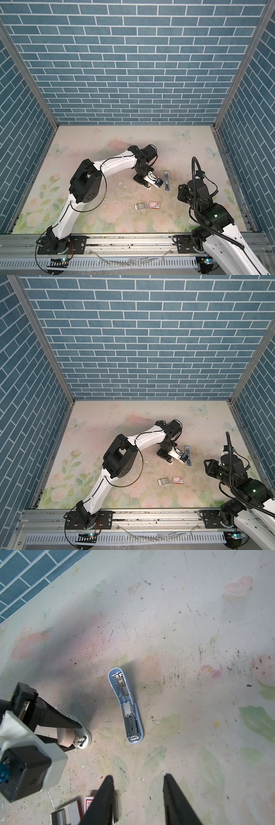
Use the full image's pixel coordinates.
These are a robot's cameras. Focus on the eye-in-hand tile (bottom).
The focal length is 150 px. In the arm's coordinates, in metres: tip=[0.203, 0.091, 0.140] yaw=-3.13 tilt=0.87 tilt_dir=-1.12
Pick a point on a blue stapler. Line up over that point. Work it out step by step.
Blue stapler: at (128, 711)
Going straight down, the gripper lands at: (179, 762)
Error right in the picture ≈ -0.068 m
Error up in the picture ≈ 0.067 m
Picture right, in the arm's axes = (cos(yaw), sin(yaw)) = (cos(-3.13), sin(-3.13)) = (-1.000, -0.012)
Picture up, in the arm's axes = (-sin(yaw), cos(yaw)) = (0.012, -1.000)
Move = error right × picture right + error up × picture up = -0.068 × (-1.000, -0.012) + 0.067 × (0.012, -1.000) = (0.069, -0.066) m
Goal = tip + move = (0.203, 0.091) + (0.069, -0.066) = (0.272, 0.025) m
Length of the move = √(0.069² + (-0.066)²) = 0.095 m
Lined up already (within 0.02 m)? 0.095 ≥ 0.02, so no
